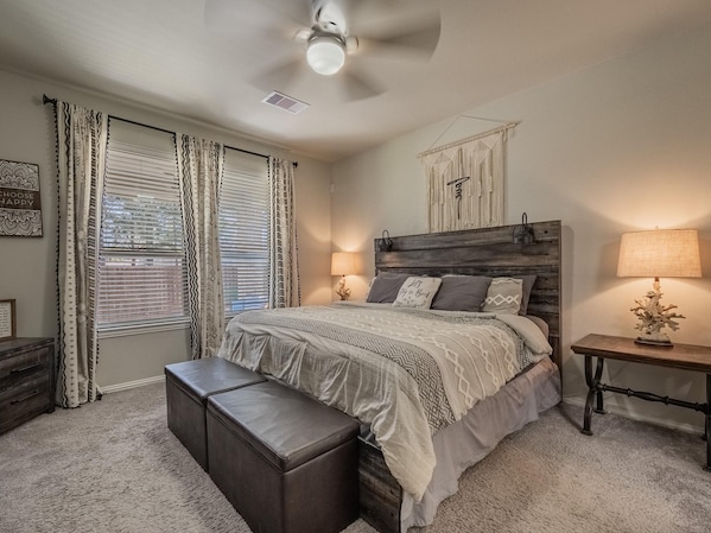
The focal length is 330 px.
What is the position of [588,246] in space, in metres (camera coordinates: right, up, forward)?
(1.88, 0.16, 2.66)

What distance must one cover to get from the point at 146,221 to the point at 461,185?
3215 millimetres

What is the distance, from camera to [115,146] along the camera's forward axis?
3.16m

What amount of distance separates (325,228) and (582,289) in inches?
130

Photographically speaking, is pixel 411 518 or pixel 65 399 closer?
pixel 411 518

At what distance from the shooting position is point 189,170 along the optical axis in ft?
11.6

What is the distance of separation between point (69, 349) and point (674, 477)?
4237 mm

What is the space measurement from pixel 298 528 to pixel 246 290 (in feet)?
10.2

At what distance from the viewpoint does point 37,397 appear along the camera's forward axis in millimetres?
2549

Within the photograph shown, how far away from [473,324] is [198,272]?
281cm

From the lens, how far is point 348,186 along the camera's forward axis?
4740mm

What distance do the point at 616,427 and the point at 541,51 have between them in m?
2.76

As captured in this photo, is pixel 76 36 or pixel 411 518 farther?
pixel 76 36

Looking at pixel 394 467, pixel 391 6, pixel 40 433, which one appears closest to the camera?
pixel 394 467

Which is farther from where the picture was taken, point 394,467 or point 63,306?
point 63,306

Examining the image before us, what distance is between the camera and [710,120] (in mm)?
2167

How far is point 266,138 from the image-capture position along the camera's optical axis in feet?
13.4

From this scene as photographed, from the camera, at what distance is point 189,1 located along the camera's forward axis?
77.6 inches

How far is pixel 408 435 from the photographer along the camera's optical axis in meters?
1.36

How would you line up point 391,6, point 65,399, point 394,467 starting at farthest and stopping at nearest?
point 65,399
point 391,6
point 394,467

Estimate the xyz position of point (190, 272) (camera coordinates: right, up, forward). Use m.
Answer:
(-1.76, -0.06, 3.54)

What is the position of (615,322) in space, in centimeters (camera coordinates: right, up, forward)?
(200, -43, 253)

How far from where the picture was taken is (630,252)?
220 centimetres
